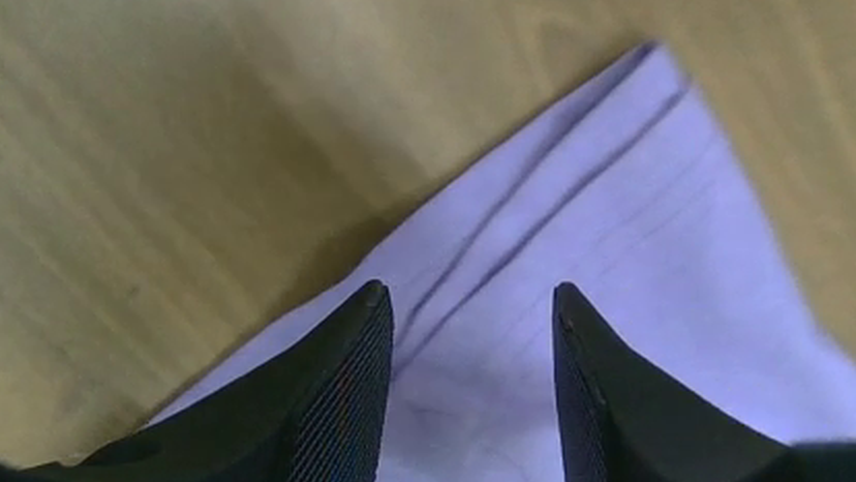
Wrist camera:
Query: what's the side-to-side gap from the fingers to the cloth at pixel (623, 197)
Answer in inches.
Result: 1.4 inches right.
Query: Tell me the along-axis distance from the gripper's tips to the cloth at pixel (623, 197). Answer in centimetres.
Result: ~4.6 centimetres.
